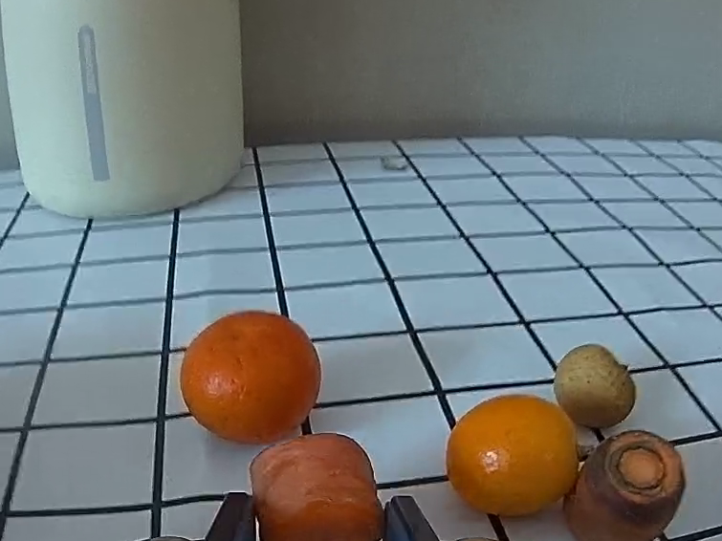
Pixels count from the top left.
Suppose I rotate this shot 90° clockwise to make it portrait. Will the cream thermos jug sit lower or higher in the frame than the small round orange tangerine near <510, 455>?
higher
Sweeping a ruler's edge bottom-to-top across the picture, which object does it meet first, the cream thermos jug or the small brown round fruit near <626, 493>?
the small brown round fruit
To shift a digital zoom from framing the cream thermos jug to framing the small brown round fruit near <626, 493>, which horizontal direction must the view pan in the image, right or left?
right
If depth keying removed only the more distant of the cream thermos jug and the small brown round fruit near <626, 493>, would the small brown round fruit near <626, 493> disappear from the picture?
no
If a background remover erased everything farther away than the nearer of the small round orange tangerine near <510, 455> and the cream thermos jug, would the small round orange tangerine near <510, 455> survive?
yes
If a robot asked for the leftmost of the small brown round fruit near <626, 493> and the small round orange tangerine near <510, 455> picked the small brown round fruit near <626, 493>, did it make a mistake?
yes
